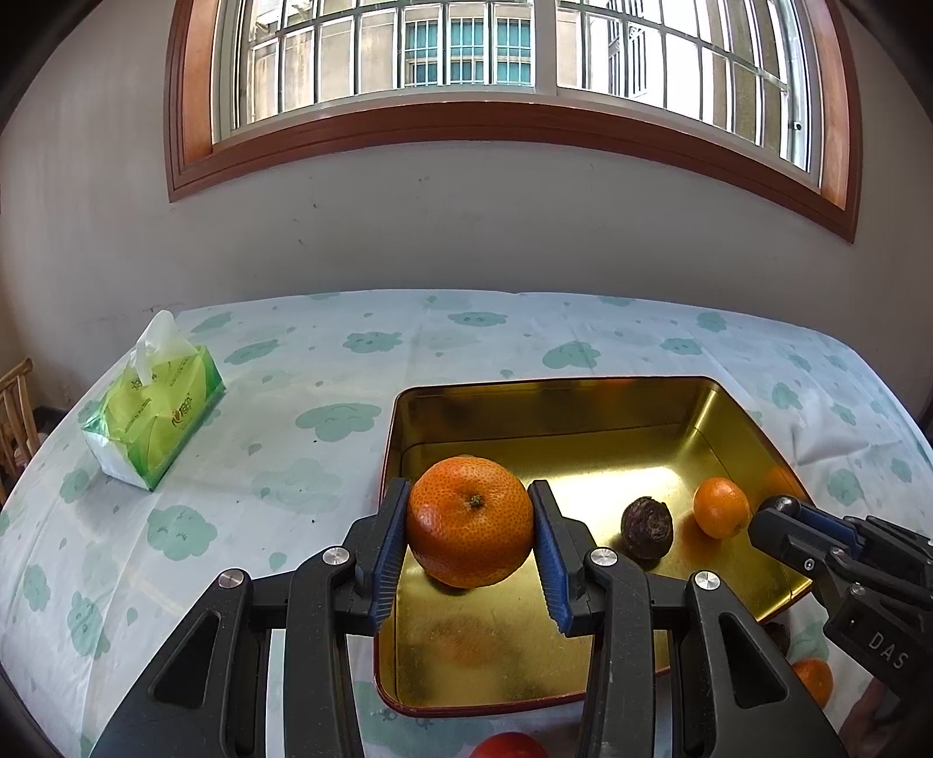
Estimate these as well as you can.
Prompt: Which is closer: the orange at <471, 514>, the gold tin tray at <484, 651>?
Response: The orange is the nearer one.

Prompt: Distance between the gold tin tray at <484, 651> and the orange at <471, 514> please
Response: Straight line: 96 millimetres.

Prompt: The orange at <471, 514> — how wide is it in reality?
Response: 37 millimetres or so.

